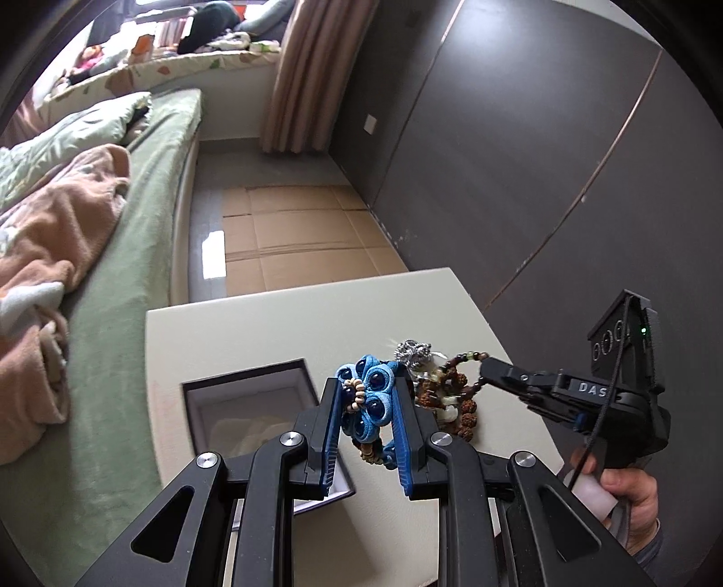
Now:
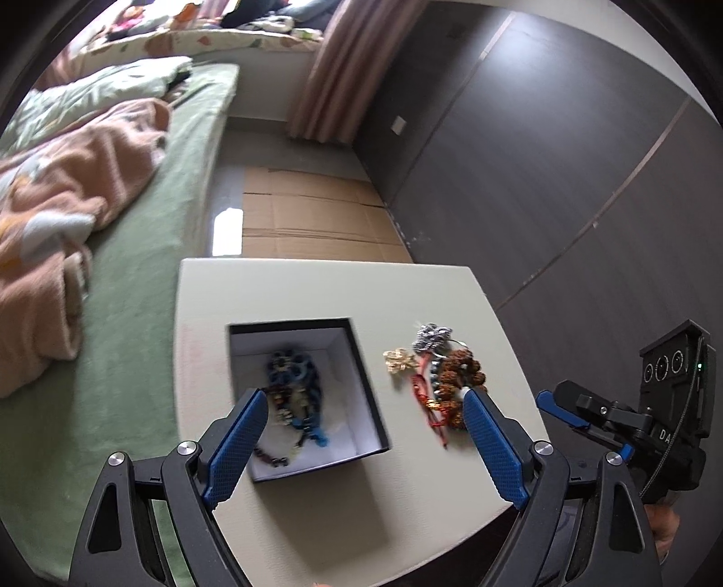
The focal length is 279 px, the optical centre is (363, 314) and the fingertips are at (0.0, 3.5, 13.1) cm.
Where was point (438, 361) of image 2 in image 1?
[418, 381]
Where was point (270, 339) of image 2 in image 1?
[229, 389]
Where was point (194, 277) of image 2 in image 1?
[159, 329]
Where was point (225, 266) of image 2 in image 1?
[188, 313]
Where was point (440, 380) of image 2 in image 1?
[421, 403]
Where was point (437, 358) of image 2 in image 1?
[416, 378]
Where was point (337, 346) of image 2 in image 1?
[300, 384]
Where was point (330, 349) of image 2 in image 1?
[296, 386]
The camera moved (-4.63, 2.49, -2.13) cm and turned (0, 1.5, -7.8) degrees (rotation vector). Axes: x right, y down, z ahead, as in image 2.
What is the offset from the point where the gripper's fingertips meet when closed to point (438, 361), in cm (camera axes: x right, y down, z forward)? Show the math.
Same point in image 1: (418, 381)
Lens distortion: small
Corrected for the turn = (418, 381) rotated by (0, -1.5, 7.8) degrees = (401, 387)
Disparity in x = 401 − 438 = -37 px
Pixels from centre = 401 − 363 = 38 px
Depth = (focal length × move right − pixels from centre × move ahead) / disparity = (279 × (-4.63) − 38 × (-2.13)) / (-37) = (-1291.77 − (-80.94)) / (-37) = -1210.83 / (-37) = 32.7 cm
Right of the camera ≈ 9.2 cm
Down from the camera ≈ 5.7 cm
From the fingertips = (right, down, depth) − fingertips = (9.2, 5.7, 32.7) − (0.0, 3.5, 13.1) = (9.2, 2.2, 19.6) cm
Would closing now pinch that exact spot? no
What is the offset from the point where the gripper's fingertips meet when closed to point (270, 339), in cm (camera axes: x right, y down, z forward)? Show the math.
Same point in image 1: (229, 389)
Lens distortion: too large to triangulate
Depth ≈ 22.3 cm
Right of the camera ≈ -7.7 cm
Down from the camera ≈ 2.1 cm
From the fingertips = (right, down, depth) − fingertips = (-7.7, 2.1, 22.3) − (0.0, 3.5, 13.1) = (-7.7, -1.4, 9.2) cm
Would closing now pinch that exact spot? no
